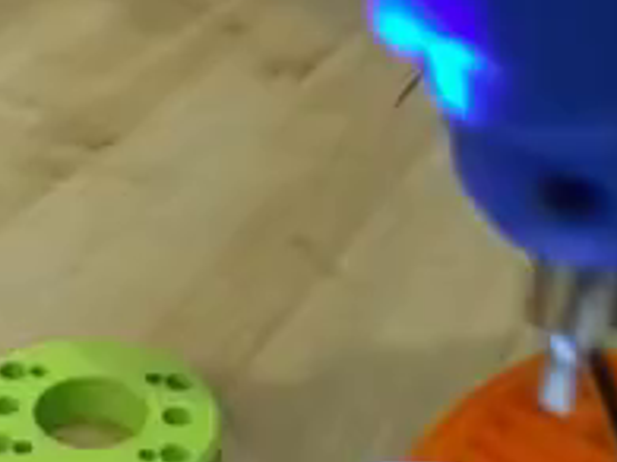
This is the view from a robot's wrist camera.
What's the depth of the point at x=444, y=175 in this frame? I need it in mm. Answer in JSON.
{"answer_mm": 602}
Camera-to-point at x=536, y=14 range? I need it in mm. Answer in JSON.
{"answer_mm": 92}
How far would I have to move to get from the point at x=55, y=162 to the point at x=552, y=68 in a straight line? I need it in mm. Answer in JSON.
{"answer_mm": 489}
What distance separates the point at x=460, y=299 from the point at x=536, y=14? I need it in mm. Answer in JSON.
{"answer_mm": 418}
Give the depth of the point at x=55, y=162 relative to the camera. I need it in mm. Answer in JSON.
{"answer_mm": 562}
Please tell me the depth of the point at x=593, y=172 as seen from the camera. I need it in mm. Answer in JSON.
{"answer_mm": 100}
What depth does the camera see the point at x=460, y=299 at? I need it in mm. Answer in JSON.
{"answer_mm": 504}
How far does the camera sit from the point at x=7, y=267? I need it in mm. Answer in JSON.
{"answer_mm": 481}
